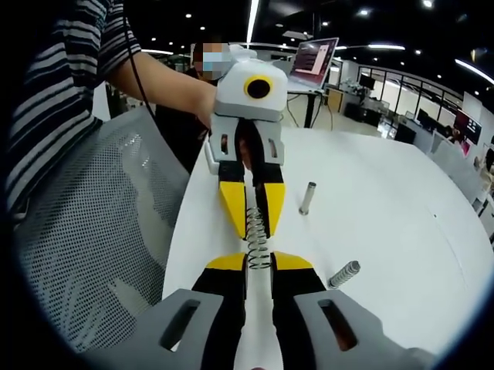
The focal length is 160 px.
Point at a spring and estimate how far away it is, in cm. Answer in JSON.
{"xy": [258, 256], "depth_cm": 12.2}
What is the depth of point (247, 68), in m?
0.13
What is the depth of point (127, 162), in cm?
18.7
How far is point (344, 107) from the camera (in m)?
4.09
